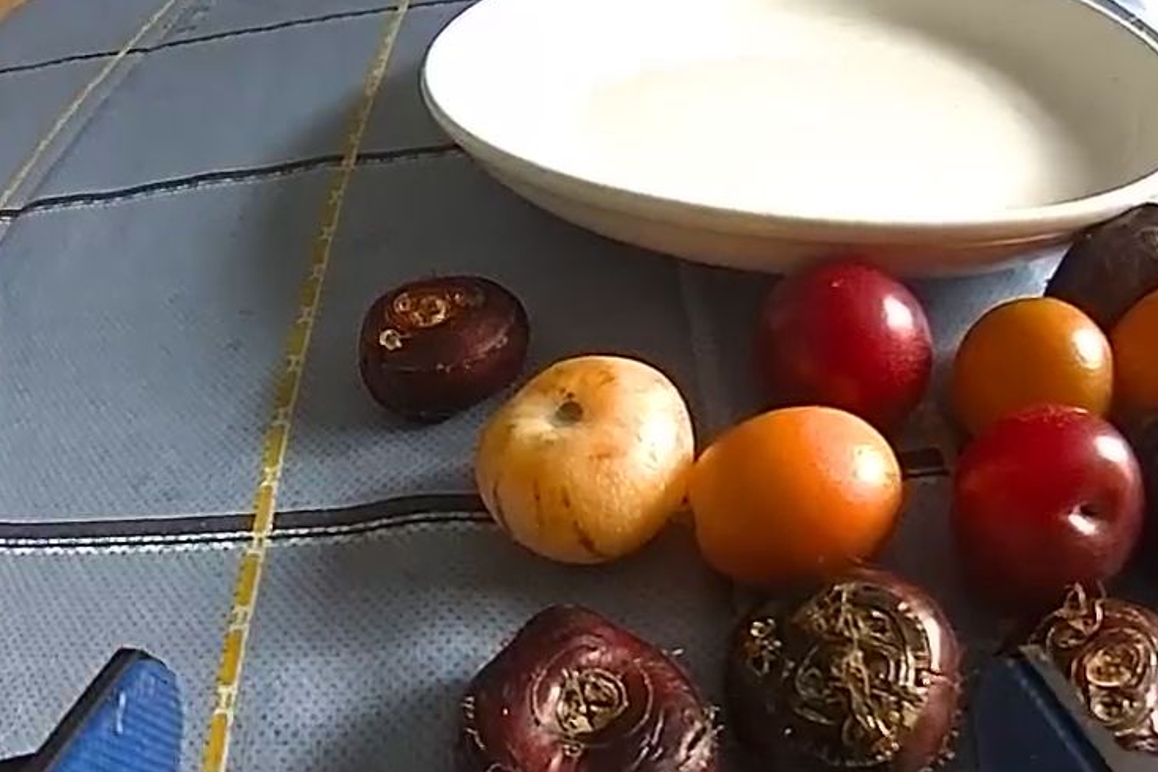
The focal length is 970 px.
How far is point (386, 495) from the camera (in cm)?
21.6
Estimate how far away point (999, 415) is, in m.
0.189
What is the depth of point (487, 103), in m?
0.306
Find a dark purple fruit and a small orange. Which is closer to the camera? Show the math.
Dark purple fruit: pixel (585, 734), depth ≈ 14.6 cm
Small orange: pixel (794, 493), depth ≈ 17.0 cm
Comparison: 14.6 < 17.0
Answer: dark purple fruit
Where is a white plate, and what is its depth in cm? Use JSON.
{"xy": [768, 103], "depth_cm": 32.9}
